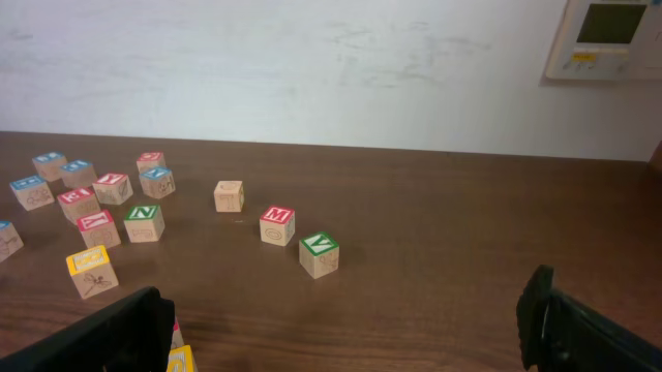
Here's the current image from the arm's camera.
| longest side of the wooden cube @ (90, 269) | 42 millimeters. |
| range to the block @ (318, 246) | 333 millimeters. |
